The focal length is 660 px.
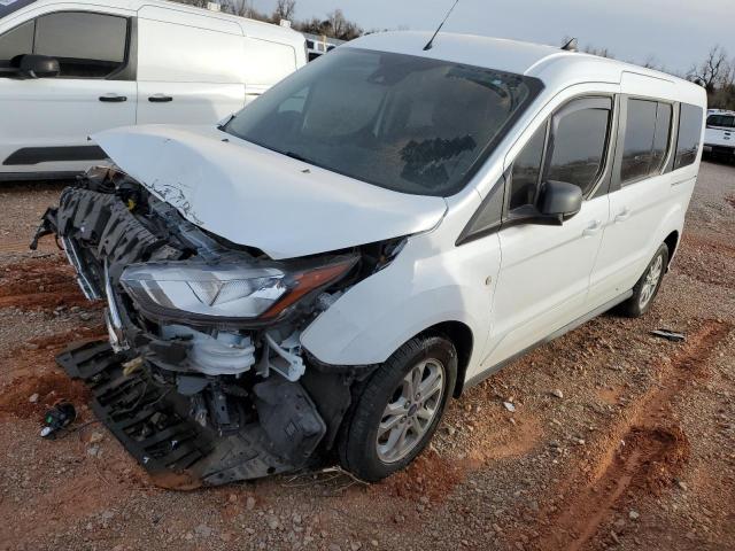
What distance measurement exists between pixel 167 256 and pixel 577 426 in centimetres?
263

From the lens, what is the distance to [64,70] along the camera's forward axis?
673 centimetres

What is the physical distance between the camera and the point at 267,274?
262 cm

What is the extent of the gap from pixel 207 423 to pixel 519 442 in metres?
1.83

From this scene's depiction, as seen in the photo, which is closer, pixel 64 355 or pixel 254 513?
pixel 254 513

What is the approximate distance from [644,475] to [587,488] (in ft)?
1.26

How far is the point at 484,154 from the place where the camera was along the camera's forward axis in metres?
3.20

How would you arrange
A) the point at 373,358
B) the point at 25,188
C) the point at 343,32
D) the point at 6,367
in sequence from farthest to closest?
the point at 343,32 > the point at 25,188 > the point at 6,367 > the point at 373,358

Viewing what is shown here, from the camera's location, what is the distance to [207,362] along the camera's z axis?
2.60 metres

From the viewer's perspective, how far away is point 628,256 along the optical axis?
185 inches

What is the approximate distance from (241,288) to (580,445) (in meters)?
2.31

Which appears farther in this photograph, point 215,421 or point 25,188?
point 25,188

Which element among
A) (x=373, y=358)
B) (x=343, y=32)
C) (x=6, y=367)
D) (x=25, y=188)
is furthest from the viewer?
(x=343, y=32)

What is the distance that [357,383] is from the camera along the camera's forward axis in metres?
2.88

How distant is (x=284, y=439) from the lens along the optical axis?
9.04 feet

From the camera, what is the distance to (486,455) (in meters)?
3.58

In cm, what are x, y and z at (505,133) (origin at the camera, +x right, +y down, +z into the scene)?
(68, -70, 326)

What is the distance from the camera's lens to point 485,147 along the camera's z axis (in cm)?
323

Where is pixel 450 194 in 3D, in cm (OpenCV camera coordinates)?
(38, -37, 303)

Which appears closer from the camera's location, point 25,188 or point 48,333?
point 48,333

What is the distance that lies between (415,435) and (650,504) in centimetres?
126

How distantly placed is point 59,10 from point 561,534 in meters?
6.50

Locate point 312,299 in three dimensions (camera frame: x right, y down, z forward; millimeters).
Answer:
(-218, 94, 2652)
